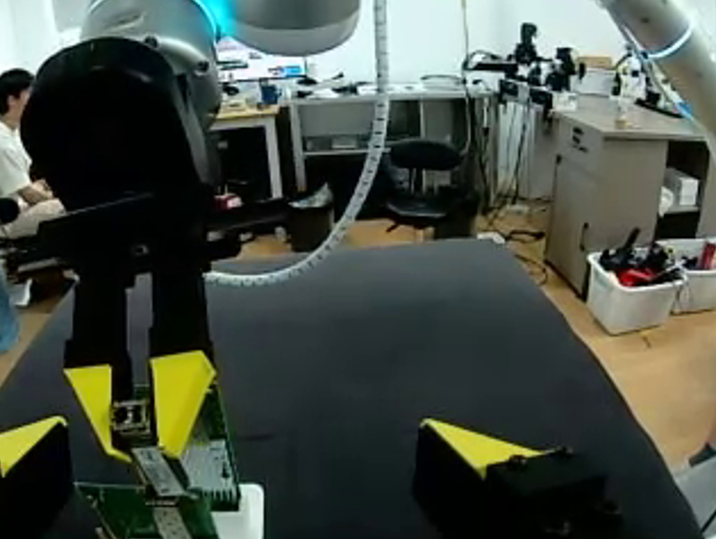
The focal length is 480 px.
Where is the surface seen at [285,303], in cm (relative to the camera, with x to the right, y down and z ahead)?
(-9.4, 4.4, 61.6)

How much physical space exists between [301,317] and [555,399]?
0.32 meters

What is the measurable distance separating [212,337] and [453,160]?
1.74 m

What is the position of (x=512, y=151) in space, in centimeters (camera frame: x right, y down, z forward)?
(96.0, -68.7, 273.8)

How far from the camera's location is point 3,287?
1.63m

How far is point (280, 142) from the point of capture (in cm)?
254.5

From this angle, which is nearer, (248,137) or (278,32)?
(278,32)

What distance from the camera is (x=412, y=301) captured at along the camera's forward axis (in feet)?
2.01

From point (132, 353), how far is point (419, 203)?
175.0cm

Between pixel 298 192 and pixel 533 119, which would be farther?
pixel 298 192

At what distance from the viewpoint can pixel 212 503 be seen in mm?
301

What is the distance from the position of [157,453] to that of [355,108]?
2787 mm

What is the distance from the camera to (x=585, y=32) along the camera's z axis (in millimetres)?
2741

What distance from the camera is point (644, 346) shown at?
1646mm

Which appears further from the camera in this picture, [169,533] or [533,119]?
[533,119]

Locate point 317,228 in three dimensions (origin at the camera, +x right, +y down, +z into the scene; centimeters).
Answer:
(-19.6, -19.7, 229.8)

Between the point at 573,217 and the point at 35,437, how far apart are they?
2.19m

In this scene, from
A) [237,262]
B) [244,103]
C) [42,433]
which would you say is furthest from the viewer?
[244,103]

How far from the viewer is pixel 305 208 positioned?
2.24m

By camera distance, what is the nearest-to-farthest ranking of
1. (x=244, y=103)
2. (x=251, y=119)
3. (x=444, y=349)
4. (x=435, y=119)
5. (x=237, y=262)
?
(x=444, y=349) → (x=237, y=262) → (x=251, y=119) → (x=244, y=103) → (x=435, y=119)

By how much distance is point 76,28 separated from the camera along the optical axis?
245.1 cm

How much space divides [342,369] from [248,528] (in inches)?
8.32

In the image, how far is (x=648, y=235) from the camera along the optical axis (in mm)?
1859
